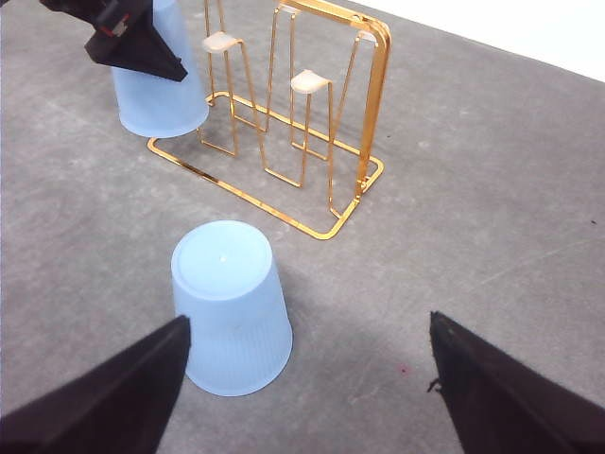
Is the spot at pixel (4,195) further back in the scene than the spot at pixel (4,419)?
yes
Say the depth of the spot at pixel (79,403).
Depth: 7.8 cm.
Report the point-to-point distance between the spot at pixel (4,419) and the spot at pixel (84,128).
About 46.8 cm apart.
How far does the camera sit from the spot at pixel (54,427)?
Somewhere near 7.0 cm.
